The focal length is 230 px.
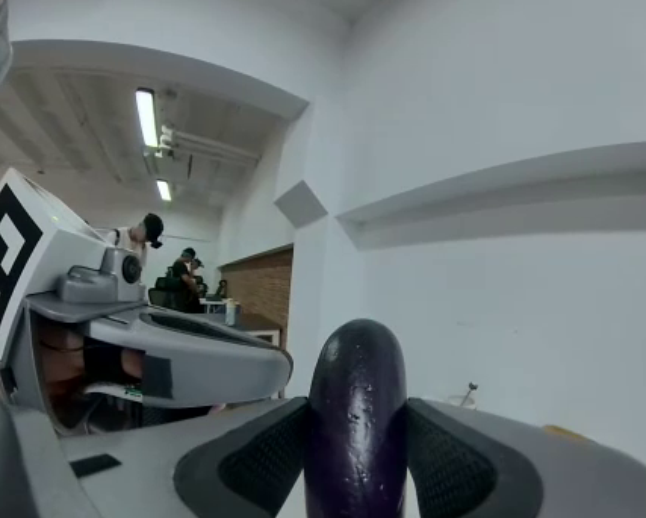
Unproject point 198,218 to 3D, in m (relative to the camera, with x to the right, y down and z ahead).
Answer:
(-3.375, -1.126, 5.980)

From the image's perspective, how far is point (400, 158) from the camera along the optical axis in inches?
31.98

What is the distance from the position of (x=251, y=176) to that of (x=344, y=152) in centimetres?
278.9

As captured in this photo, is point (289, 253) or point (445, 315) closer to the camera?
point (445, 315)

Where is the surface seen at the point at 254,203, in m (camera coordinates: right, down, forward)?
(-0.924, -0.751, 3.078)

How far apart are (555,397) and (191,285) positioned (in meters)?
4.32

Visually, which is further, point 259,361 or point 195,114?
point 195,114

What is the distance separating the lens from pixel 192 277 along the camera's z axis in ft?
12.39

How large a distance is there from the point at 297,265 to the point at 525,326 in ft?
3.92

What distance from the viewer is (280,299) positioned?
221.7cm

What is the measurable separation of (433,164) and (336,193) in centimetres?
56.9

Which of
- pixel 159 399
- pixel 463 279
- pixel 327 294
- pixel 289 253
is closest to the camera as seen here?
pixel 159 399

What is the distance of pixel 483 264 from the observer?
0.62m

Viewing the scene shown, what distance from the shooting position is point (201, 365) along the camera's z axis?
0.10 metres

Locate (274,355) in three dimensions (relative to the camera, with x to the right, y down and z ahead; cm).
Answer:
(-2.8, 5.2, 11.8)

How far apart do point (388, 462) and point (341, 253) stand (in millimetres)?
1092

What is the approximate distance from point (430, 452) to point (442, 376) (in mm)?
795

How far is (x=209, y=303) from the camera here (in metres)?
3.74

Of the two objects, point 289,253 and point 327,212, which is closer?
point 327,212

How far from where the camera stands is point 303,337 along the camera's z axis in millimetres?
1218

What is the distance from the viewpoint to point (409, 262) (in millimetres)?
895

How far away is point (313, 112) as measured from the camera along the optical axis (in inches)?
45.88

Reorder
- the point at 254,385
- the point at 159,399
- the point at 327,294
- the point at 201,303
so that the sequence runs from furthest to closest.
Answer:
the point at 201,303
the point at 327,294
the point at 254,385
the point at 159,399
